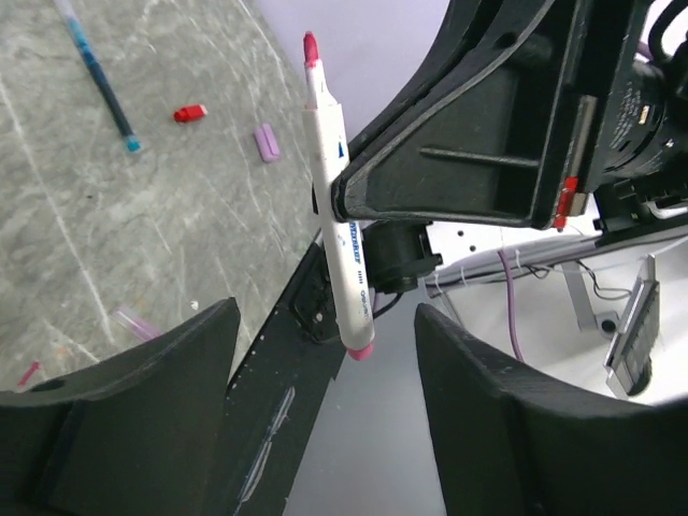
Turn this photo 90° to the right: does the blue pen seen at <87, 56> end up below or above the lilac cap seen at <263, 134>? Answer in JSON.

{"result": "above"}

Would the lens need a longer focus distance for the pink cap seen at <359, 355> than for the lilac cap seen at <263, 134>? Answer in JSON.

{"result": "no"}

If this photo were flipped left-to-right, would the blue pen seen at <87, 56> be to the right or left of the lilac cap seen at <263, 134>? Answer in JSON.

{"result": "right"}

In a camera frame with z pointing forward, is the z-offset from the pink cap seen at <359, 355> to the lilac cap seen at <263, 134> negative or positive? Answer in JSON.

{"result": "positive"}

